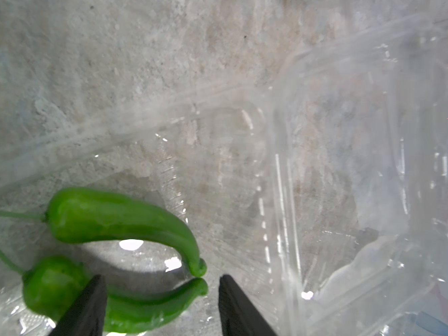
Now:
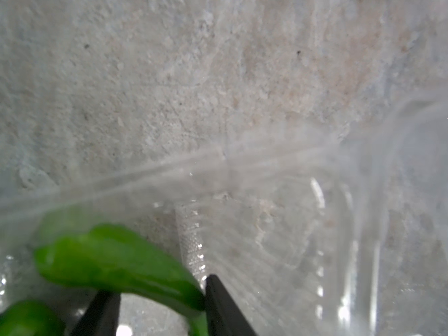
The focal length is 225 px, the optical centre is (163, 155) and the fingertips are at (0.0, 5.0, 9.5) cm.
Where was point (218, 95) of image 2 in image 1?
[189, 61]
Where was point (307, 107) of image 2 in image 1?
[252, 79]
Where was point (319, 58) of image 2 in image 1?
[259, 44]
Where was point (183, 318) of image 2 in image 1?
[173, 248]
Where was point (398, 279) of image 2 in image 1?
[320, 223]
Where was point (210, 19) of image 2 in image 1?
[183, 1]
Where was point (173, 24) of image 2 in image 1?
[156, 1]
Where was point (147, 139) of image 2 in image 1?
[137, 89]
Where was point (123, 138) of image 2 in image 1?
[118, 85]
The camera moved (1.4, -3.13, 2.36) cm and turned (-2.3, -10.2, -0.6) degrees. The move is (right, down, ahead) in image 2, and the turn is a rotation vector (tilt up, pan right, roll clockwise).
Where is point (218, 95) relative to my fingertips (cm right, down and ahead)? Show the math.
Same point in image 1: (189, 61)
Lens distortion: small
Without the rotation = (189, 61) rotated by (2.3, 10.2, 0.6) degrees = (233, 47)
Disparity in y = 47 - 95 = -48 px
Pixels from centre = 47 - 155 = -108 px
Depth = (focal length * move down - pixels from centre * move ahead) / disparity = (225 * (-3.13) - (-108) * 2.36) / (-48) = (-704.25 - (-254.88)) / (-48) = -449.37 / (-48) = 9.4 cm
Right of the camera ≈ 2.3 cm
Down from the camera ≈ -2.3 cm
Offset = (right, down, depth) - fingertips = (2.3, -2.3, 9.4) - (0.0, 5.0, 9.5) = (2.3, -7.3, -0.1) cm
Is that point where the fingertips would close? no
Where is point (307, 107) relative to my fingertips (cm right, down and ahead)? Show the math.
Same point in image 1: (252, 79)
Lens distortion: small, but non-square pixels can throw off triangulation
Depth by eye ≈ 11.6 cm
Right of the camera = (x - centre x) * depth / focal length = (307 - 163) * 11.6 / 225 = 7.4 cm
Down from the camera = (y - centre y) * depth / focal length = (107 - 155) * 11.6 / 225 = -2.5 cm
Offset = (right, down, depth) - fingertips = (7.4, -2.5, 11.6) - (0.0, 5.0, 9.5) = (7.4, -7.5, 2.1) cm
Is that point where the fingertips would close? no
